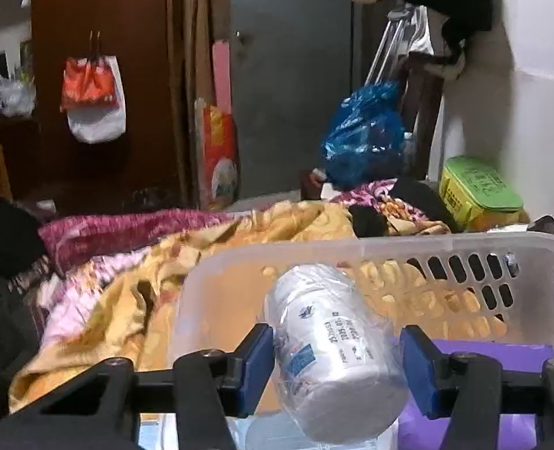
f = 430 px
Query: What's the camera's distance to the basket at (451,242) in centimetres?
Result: 28 cm
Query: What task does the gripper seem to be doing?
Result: It is picking up or placing a plastic-wrapped item at a plastic basket.
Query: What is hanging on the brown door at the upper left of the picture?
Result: Red and white bags
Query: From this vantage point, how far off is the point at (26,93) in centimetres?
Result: 204 cm
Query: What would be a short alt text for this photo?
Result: Gripper holding a wrapped package over a basket
